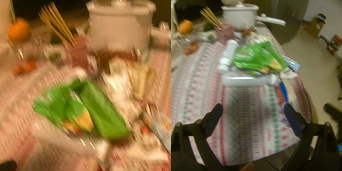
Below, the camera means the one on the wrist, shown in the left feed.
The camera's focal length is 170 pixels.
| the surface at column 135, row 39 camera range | 54.1 centimeters |
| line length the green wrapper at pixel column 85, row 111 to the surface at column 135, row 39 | 38.4 centimeters |
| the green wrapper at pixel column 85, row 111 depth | 24.5 centimeters |
